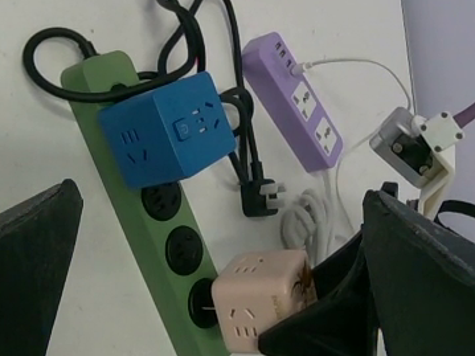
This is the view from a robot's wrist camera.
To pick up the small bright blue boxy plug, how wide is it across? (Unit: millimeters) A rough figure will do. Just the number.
80
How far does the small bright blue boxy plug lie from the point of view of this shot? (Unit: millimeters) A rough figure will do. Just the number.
319
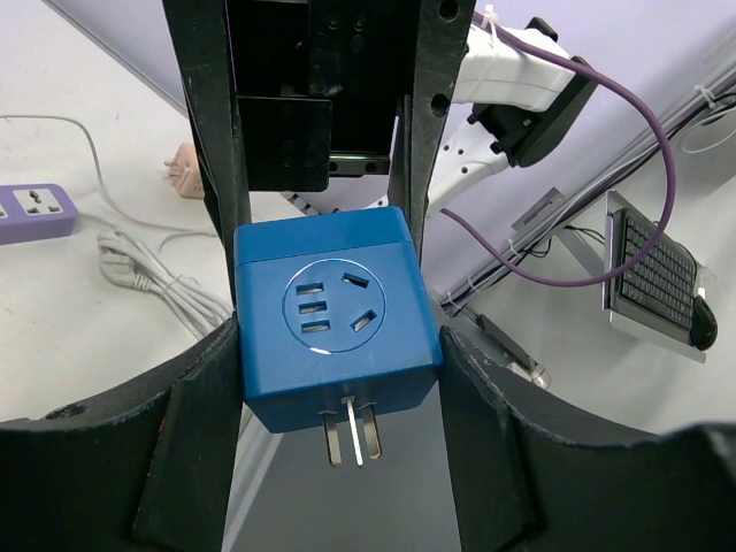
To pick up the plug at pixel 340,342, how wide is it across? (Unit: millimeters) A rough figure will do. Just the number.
57
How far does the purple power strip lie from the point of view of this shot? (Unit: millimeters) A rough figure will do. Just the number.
446
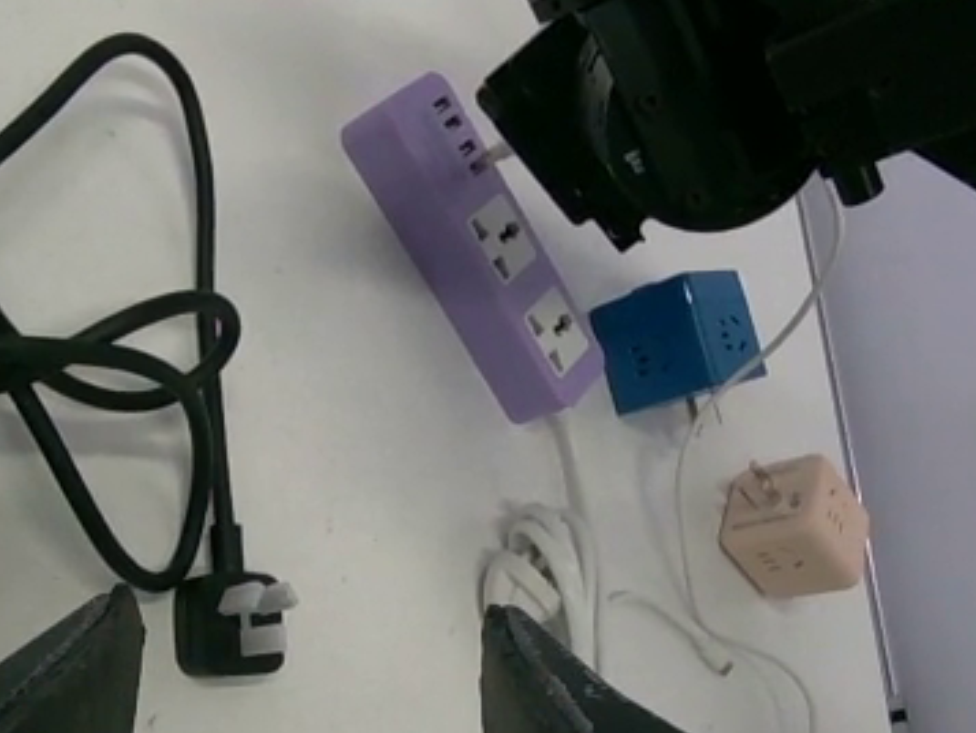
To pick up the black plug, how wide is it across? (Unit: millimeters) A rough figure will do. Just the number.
36
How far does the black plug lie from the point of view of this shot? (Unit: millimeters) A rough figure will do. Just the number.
360
